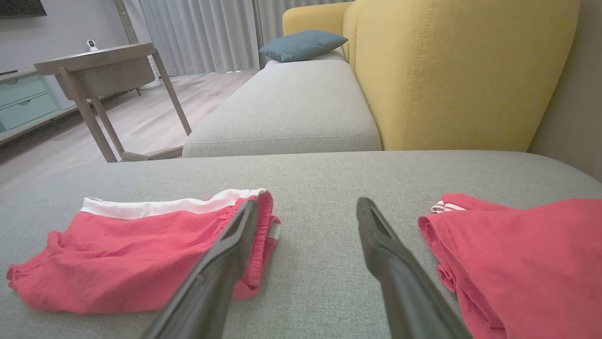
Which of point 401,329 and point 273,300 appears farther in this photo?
point 273,300

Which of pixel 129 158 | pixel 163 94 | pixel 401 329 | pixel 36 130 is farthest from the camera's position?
pixel 163 94

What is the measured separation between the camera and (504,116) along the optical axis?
19.22 inches

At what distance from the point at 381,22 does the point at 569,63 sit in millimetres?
469

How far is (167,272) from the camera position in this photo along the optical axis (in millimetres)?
192

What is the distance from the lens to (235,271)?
0.258 ft

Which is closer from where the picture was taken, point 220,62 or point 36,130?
point 36,130

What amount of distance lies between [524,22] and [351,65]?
1216 mm

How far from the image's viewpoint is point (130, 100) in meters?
2.765

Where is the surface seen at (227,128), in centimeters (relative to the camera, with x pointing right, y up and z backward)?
(-20.5, 11.4, -68.8)

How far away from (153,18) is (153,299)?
4.411 metres

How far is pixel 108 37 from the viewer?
2845mm

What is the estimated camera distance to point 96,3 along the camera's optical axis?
2695 millimetres

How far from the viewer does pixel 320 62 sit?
146.7 cm

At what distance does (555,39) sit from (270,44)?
166.5 centimetres

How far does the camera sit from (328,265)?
0.236 m

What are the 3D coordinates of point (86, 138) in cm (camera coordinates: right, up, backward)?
(-161.3, 23.3, -181.1)
